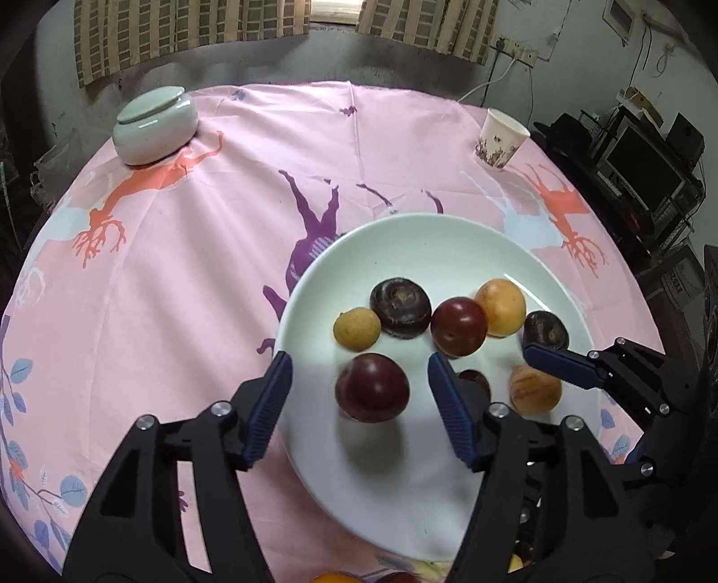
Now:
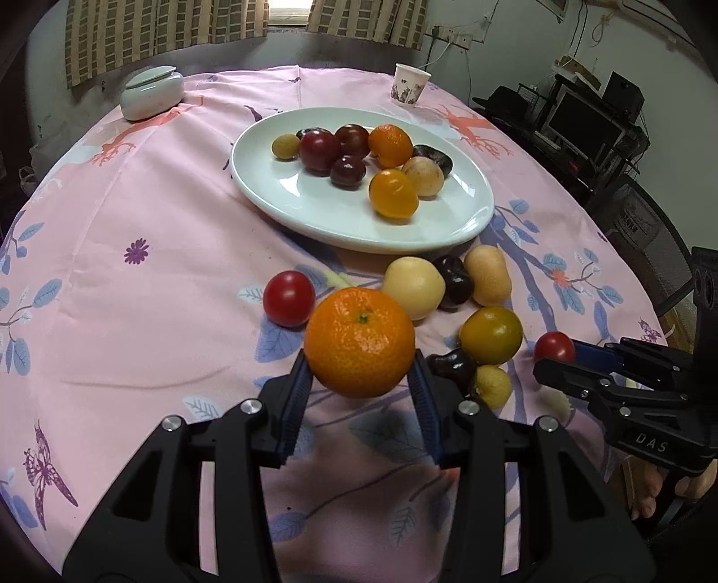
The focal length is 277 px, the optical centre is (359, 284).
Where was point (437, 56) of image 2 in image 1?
[501, 73]
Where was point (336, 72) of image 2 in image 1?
[398, 97]
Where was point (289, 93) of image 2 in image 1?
[342, 137]
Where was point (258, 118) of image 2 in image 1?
[303, 204]
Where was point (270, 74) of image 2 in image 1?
[314, 96]
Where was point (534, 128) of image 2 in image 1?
[594, 165]
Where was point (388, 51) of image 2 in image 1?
[448, 63]
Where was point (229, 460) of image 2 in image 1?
on the gripper
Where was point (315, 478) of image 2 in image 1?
out of view
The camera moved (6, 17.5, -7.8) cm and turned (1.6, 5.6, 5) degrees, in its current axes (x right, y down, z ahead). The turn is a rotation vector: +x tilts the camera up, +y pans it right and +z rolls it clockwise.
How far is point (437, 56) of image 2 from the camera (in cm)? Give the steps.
Match in image 1: (501, 73)
Lens distortion: too large to triangulate
Estimated depth ~ 91.4 cm
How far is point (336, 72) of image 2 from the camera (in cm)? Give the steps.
Match in image 1: (398, 97)
Lens distortion: too large to triangulate
Estimated depth ~ 54.3 cm
